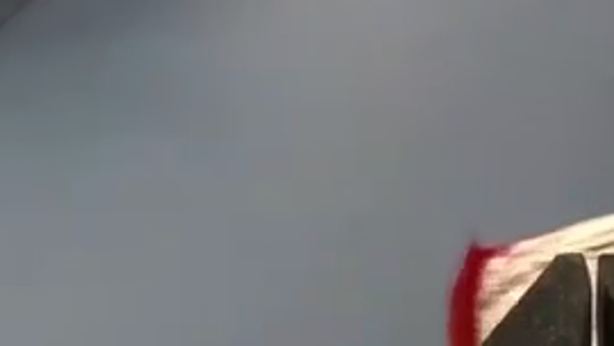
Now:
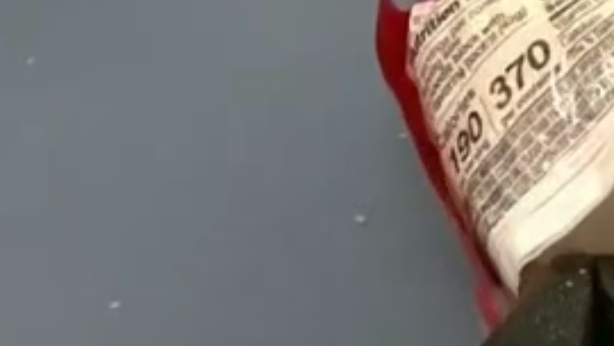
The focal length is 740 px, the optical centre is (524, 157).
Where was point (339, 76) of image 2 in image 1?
[334, 296]
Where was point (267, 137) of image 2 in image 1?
out of view
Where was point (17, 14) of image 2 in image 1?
[55, 205]
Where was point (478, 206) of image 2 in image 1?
out of view
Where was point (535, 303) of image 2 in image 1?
on the gripper
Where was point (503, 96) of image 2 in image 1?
out of view
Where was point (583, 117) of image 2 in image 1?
out of view
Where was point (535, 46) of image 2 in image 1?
hidden
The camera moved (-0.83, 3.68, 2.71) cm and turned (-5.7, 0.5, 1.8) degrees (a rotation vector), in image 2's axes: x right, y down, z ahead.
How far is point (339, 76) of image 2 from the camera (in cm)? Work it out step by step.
In image 1: (334, 296)
Lens distortion: small
With the camera's turn undone = (334, 296) rotated by (5.7, -0.5, -1.8) degrees = (333, 227)
Shift in y = 227 − 76 = 151 px
Pixels from centre = 227 − 157 = 70 px
Depth = (focal length × move down − pixels from centre × move ahead) / shift = (740 × 3.68 − 70 × 2.71) / 151 = (2723.2 − 189.7) / 151 = 2533.5 / 151 = 16.8 cm
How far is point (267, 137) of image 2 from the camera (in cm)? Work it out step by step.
In image 1: out of view, so can't triangulate
Depth ≈ 15.9 cm
